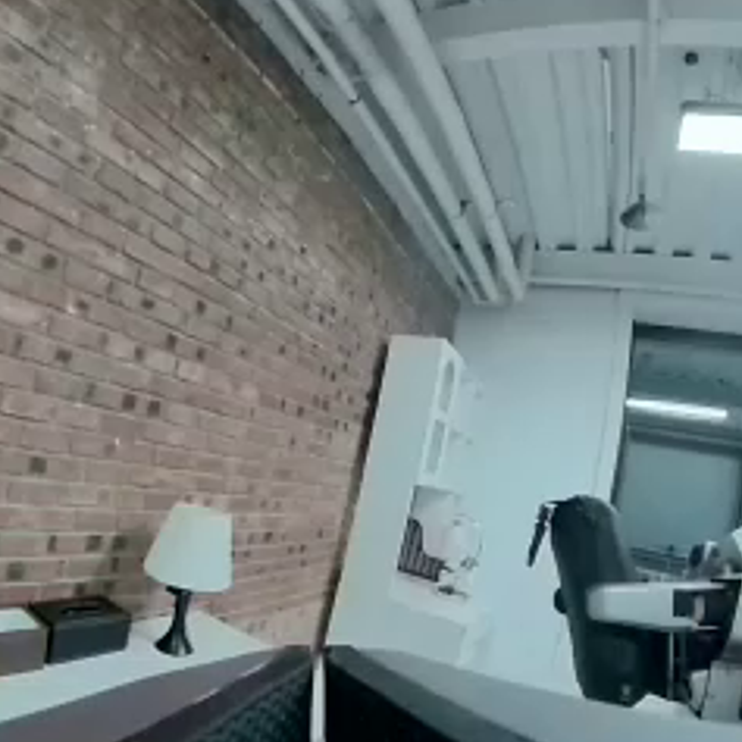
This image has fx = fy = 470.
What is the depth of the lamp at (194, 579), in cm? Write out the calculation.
Physical size ~ 18.3 cm
Edges: (151, 579), (230, 579)
Size in pixels = 230 - 151 = 79 px
Depth = focal length * physical size / size in pixels = 470 * 18.3 / 79 = 108.9 cm
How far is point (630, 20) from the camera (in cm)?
105.2
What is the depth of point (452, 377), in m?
2.218
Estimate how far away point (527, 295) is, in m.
3.043
